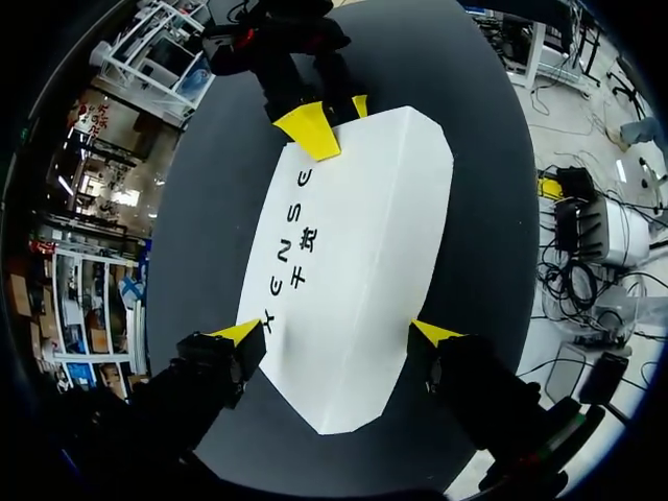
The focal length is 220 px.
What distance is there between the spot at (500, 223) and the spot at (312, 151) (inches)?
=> 6.1
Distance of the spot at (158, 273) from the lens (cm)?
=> 37.7
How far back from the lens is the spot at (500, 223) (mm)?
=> 145
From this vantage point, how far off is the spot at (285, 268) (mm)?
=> 143
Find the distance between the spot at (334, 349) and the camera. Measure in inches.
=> 4.0
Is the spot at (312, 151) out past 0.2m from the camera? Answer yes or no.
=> no
